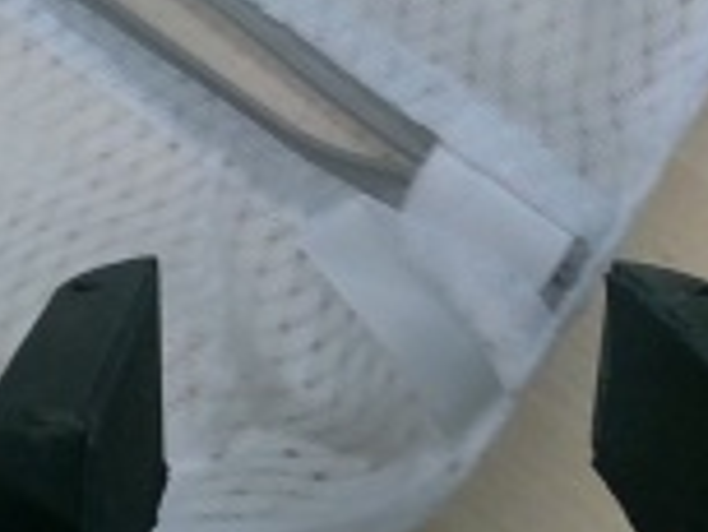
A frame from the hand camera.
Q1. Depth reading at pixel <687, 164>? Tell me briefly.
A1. Around 0.192 m.

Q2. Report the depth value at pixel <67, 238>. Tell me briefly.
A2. The depth is 0.172 m.

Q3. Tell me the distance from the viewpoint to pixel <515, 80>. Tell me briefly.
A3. Pixel <515, 80> sits about 0.186 m away.

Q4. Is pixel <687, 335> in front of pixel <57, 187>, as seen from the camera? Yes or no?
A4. Yes

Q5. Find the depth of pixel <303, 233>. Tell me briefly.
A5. That's 0.172 m.

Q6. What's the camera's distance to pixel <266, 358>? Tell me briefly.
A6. About 0.166 m.

